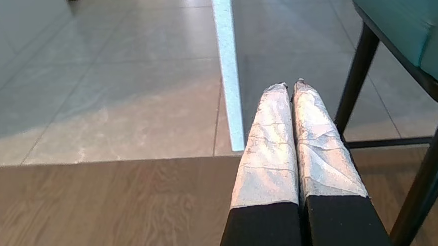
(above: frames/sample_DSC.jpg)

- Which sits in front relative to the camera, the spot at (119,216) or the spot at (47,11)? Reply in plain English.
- It's the spot at (119,216).
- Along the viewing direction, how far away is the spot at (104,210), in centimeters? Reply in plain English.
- I'd estimate 94.3 centimeters.
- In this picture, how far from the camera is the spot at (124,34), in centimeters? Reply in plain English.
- Approximately 176.2 centimeters.
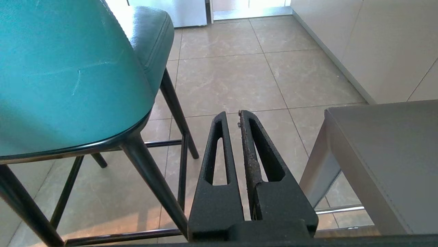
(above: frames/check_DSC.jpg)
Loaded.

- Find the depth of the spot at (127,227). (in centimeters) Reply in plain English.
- About 75.6 centimeters from the camera.
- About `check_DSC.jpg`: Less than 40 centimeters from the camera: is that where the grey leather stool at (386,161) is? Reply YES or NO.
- YES
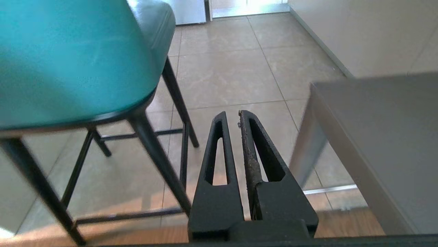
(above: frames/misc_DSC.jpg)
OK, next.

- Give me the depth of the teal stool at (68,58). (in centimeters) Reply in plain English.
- About 25.3 centimeters.
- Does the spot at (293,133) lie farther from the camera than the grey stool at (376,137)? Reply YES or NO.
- YES
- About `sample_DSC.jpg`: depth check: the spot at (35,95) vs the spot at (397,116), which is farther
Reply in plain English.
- The more distant is the spot at (35,95).
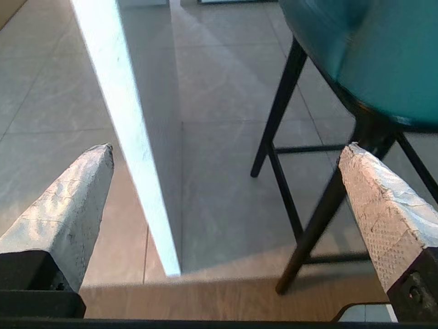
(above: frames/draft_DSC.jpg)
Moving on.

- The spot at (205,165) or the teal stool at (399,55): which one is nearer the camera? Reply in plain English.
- Going with the teal stool at (399,55).
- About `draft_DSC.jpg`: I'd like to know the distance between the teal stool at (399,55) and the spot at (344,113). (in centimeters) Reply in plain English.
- 96.7 centimeters or so.
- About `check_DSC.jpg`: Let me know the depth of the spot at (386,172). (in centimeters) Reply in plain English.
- Looks like 22.8 centimeters.
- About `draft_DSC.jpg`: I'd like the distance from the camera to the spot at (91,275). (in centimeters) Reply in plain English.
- 77.0 centimeters.
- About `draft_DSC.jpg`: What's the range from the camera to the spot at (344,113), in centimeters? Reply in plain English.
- It's 120.6 centimeters away.
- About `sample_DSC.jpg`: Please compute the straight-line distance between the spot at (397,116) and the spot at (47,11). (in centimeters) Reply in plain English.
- 175.6 centimeters
